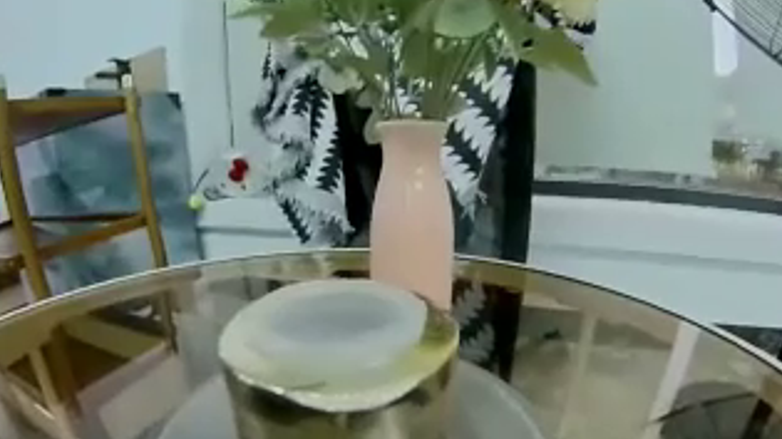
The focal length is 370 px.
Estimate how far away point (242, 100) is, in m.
1.429
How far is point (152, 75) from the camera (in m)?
1.264
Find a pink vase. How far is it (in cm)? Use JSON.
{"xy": [415, 236], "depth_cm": 22.9}
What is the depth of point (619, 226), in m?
0.858
